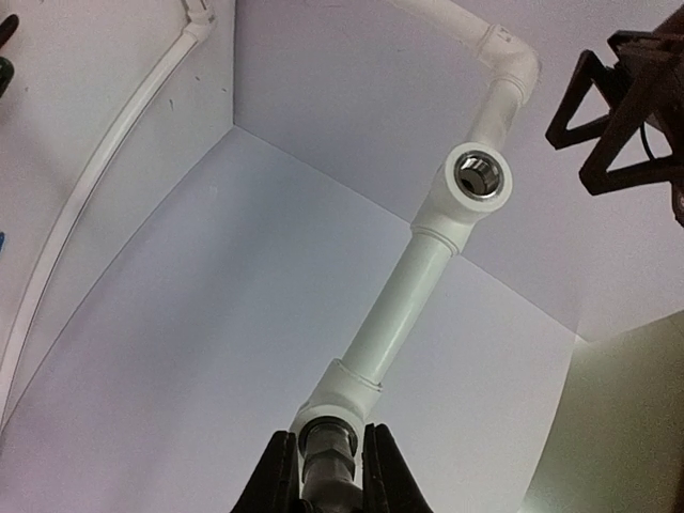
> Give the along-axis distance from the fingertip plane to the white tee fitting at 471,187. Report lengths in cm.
That'd be 11.8 cm.
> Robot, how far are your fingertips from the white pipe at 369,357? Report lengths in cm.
It's 9.6 cm.
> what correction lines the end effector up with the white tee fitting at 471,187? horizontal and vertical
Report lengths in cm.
Shift it 7.4 cm right and 4.0 cm up.
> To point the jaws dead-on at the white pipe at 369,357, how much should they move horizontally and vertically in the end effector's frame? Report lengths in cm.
You'd move 2.0 cm right and 4.2 cm down.
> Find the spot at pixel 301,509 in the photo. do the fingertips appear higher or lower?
The fingertips are higher in the photo.
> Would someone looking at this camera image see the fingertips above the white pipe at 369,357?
No.
